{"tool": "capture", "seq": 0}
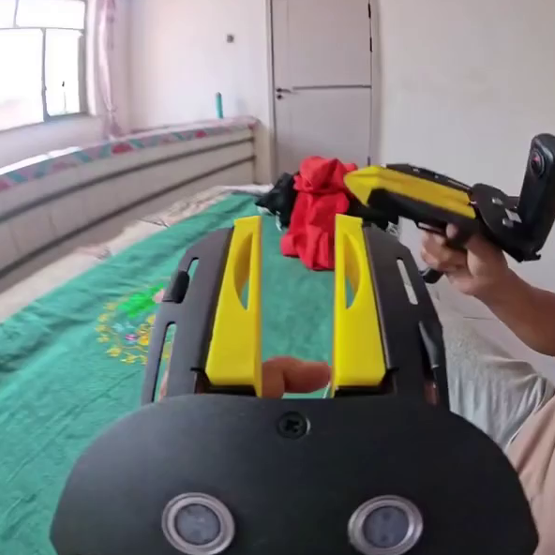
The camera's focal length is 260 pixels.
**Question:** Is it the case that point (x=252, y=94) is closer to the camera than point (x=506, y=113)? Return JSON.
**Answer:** {"result": false}

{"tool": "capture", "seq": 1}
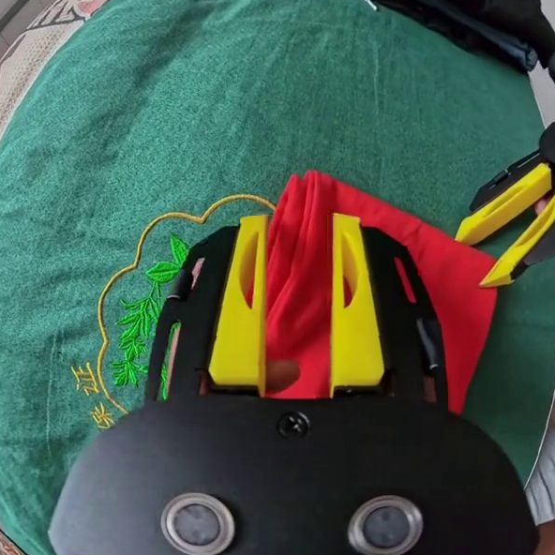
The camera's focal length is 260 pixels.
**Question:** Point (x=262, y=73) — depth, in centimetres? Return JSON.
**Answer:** {"result_cm": 27}

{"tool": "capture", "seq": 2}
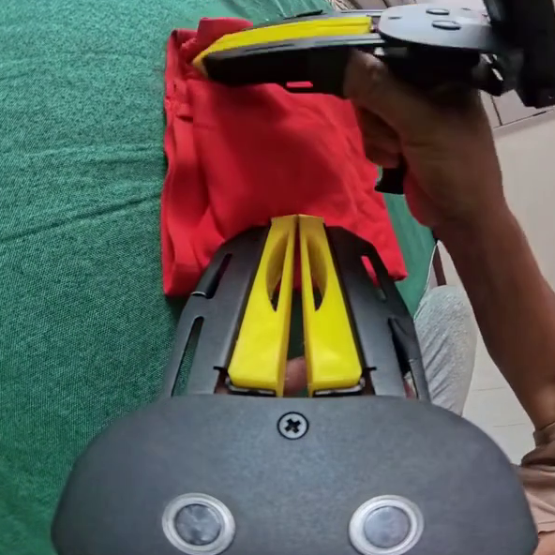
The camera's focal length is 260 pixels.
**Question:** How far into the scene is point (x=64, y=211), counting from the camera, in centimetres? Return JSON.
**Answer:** {"result_cm": 14}

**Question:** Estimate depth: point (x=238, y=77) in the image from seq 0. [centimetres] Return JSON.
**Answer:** {"result_cm": 286}

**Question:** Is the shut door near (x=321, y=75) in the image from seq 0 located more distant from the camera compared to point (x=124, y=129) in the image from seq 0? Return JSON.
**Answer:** {"result": false}

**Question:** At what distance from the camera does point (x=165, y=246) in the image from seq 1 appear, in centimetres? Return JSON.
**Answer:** {"result_cm": 26}

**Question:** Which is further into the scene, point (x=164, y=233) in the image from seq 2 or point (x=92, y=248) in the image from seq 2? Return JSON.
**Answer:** {"result": "point (x=164, y=233) in the image from seq 2"}

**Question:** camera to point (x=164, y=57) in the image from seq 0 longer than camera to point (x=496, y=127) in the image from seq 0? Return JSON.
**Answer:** {"result": true}

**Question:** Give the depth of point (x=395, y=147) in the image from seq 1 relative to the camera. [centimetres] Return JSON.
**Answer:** {"result_cm": 28}

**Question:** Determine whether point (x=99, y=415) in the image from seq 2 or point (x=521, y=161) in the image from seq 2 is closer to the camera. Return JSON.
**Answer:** {"result": "point (x=99, y=415) in the image from seq 2"}

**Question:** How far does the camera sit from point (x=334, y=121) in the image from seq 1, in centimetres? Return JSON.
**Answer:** {"result_cm": 27}

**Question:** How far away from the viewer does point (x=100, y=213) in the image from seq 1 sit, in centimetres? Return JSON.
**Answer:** {"result_cm": 26}

